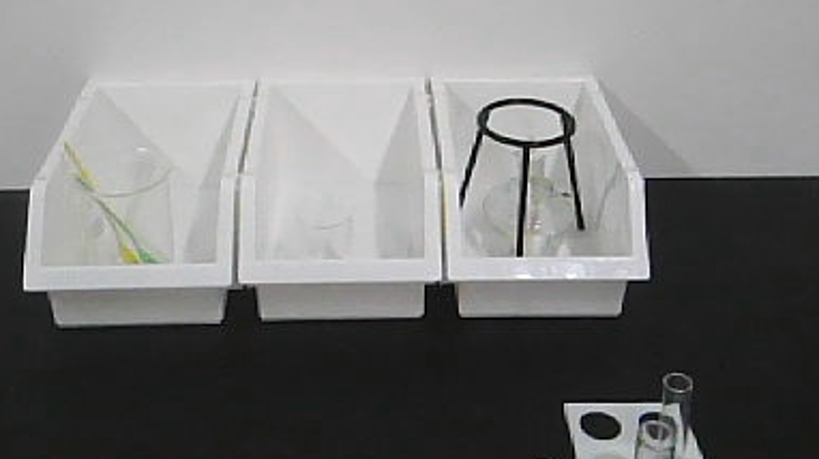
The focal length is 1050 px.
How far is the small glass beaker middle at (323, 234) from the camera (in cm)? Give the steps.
Endpoints: (294, 234), (352, 234)
Real size ≈ 5.1 cm
Apparent size = 352 - 294 = 58 px
Distance = focal length * real size / apparent size = 1050 * 5.1 / 58 = 92.3 cm
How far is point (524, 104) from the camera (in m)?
0.978
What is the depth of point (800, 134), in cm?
102.7
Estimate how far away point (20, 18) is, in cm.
94.8
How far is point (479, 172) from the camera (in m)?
1.001
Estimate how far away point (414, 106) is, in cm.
97.0
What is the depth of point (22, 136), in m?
0.993
